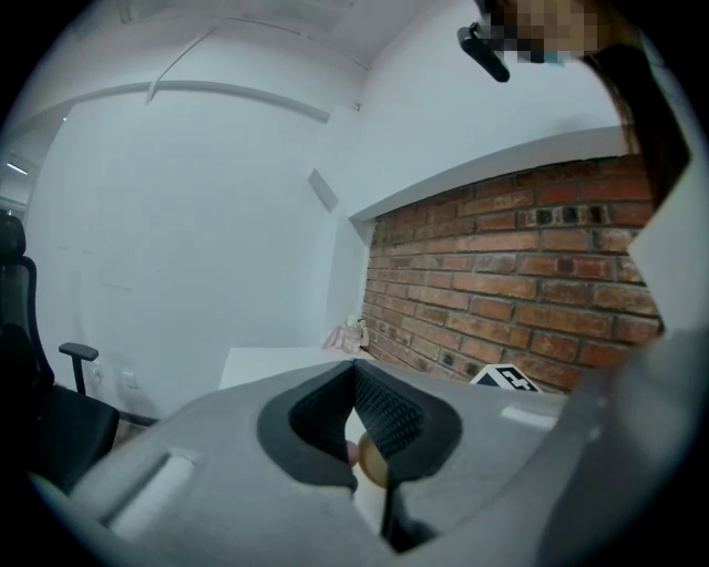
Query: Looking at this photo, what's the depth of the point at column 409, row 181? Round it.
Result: about 18 in
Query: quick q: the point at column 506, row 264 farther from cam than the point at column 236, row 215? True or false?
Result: false
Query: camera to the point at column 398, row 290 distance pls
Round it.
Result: about 26 in
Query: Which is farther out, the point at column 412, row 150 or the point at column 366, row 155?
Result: the point at column 366, row 155
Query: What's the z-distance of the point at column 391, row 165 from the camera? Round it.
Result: about 22 in
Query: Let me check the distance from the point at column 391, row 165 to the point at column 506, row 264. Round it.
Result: about 20 in
